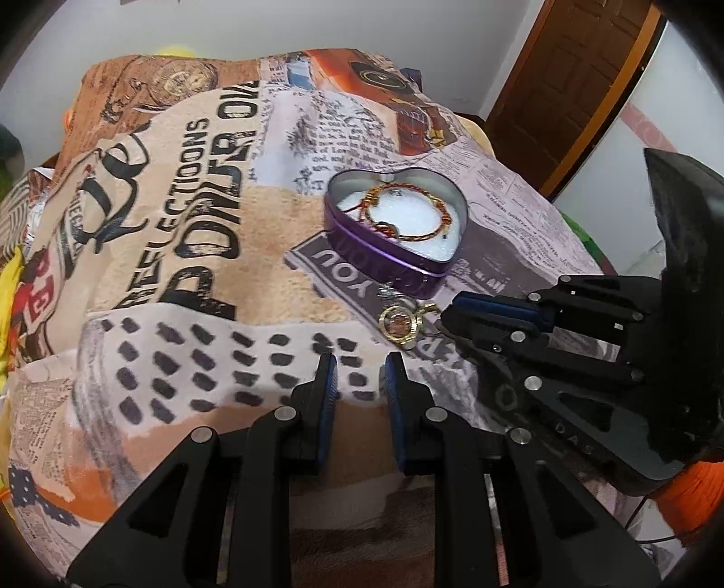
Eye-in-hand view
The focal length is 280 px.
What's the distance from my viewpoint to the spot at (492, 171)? 27.6 centimetres
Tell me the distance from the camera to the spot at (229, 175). 17.2 centimetres
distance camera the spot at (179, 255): 12.1 centimetres
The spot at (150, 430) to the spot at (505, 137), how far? 225.9 centimetres
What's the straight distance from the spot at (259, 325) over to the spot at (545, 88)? 209.3 centimetres
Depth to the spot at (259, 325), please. 13.1 centimetres
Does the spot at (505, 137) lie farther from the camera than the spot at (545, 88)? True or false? True
